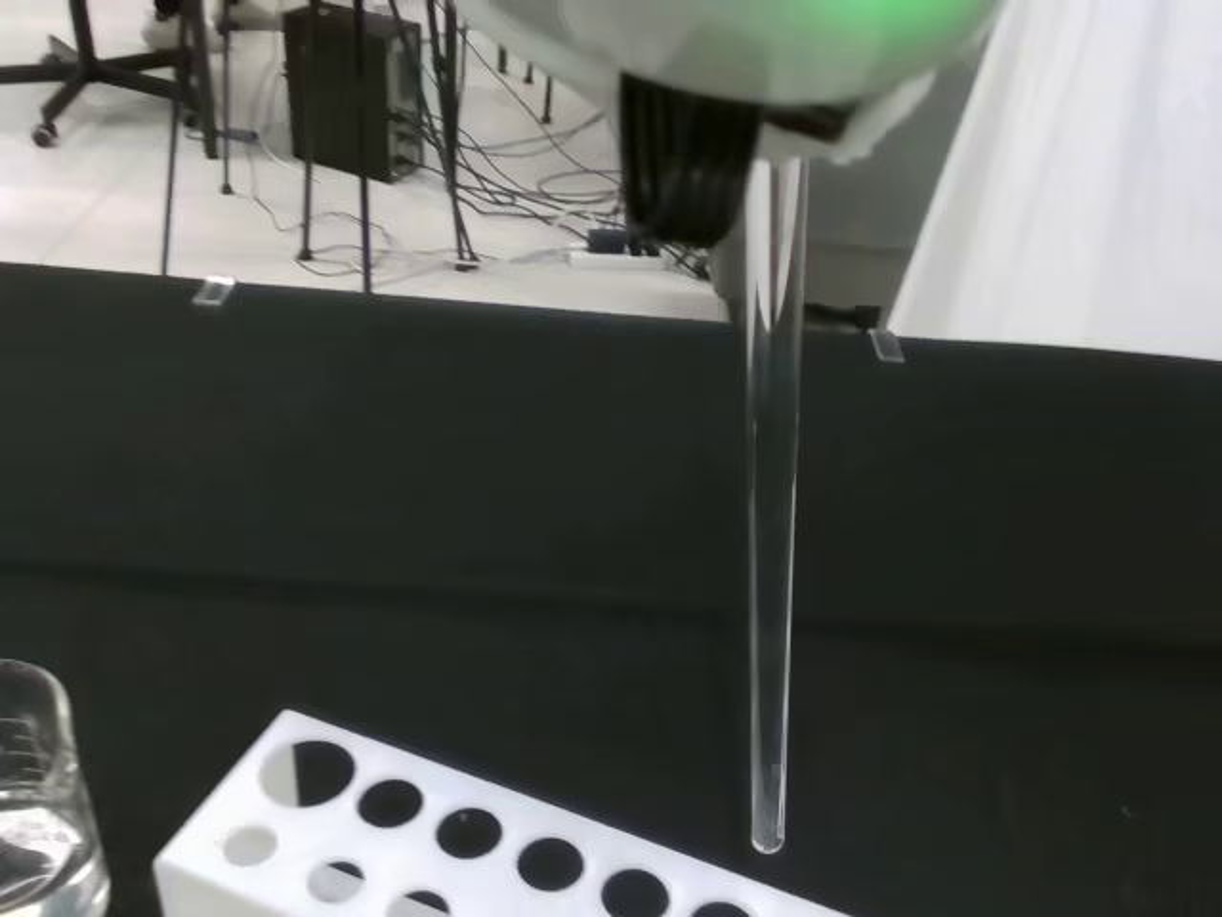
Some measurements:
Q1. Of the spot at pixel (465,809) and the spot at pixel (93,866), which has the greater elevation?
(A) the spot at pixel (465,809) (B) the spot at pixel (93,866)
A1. A

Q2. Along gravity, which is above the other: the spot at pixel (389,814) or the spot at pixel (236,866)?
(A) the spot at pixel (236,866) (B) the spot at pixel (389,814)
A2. A

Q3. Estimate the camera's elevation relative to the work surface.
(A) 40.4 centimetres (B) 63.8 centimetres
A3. A

